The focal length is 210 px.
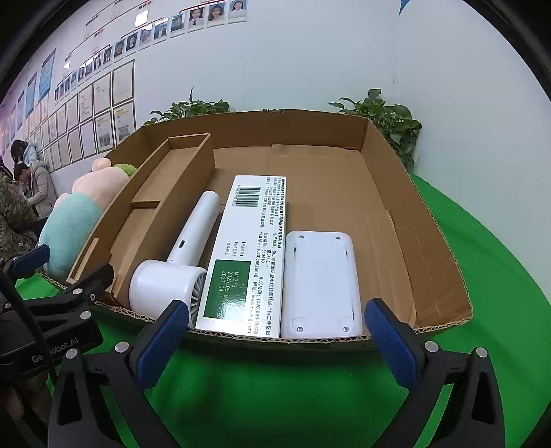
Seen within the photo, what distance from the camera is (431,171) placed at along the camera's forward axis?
25.57 inches

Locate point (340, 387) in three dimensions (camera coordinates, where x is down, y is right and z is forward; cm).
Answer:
(11.4, 5.0, 12.8)

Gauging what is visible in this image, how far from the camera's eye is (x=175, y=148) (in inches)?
11.33

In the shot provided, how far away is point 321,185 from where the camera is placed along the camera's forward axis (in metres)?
0.285

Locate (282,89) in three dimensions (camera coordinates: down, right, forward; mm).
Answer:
(-796, 38, 918)

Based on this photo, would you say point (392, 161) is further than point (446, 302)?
Yes

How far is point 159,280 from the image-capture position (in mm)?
138

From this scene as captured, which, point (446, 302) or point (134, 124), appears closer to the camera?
point (446, 302)

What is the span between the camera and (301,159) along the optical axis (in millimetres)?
331

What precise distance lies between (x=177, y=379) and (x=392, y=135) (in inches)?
37.63

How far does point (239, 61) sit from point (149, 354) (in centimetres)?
128.0

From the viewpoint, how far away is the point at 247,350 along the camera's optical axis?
0.157 metres

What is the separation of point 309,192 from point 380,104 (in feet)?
2.767

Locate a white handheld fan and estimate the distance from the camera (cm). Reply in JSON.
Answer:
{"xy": [162, 283], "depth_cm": 13.7}

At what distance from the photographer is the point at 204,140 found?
0.873 ft

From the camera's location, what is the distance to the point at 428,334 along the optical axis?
102 mm

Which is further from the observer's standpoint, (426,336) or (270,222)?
(270,222)

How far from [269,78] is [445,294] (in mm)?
1189

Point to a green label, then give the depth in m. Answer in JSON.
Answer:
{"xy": [228, 290], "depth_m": 0.152}
